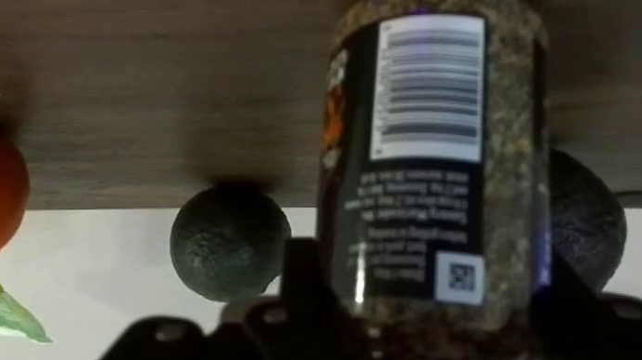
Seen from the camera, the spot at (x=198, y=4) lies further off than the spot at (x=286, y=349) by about 55 mm.
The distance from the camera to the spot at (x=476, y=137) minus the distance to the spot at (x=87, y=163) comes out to -198 mm.
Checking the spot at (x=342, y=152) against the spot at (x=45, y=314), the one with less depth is the spot at (x=342, y=152).
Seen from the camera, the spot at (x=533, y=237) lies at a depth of 141 mm.
